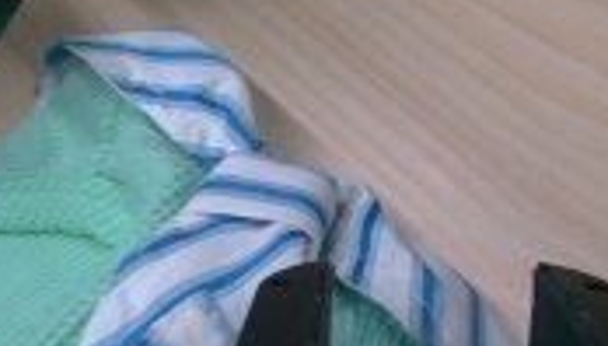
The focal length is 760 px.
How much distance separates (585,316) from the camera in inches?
3.27

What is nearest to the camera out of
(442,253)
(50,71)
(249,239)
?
(249,239)

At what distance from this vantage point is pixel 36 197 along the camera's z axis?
17.5 centimetres

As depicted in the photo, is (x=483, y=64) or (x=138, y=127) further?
(x=483, y=64)

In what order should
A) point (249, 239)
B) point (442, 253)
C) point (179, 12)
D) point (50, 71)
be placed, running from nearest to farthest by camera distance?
point (249, 239) < point (442, 253) < point (50, 71) < point (179, 12)

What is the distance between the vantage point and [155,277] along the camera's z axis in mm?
126

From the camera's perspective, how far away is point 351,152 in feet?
0.608

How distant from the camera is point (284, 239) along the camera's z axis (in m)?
0.130

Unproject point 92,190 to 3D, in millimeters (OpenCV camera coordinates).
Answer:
(-46, 4, 172)

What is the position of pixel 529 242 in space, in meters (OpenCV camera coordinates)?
(0.049, 0.015, 0.162)

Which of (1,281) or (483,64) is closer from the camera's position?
(1,281)

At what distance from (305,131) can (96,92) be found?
0.050 m

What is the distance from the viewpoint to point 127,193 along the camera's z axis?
0.165 m

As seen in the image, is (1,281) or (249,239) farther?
(1,281)

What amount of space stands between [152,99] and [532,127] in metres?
0.088

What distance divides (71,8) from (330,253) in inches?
5.32

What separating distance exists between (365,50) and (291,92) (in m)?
0.023

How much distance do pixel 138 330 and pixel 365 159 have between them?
8.1cm

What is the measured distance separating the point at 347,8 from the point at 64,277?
0.105m

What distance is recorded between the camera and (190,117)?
6.49 inches

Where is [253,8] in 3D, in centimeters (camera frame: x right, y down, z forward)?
(-1.4, -4.5, 22.1)

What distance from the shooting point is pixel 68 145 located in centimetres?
18.0

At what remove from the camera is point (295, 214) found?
13.8 centimetres
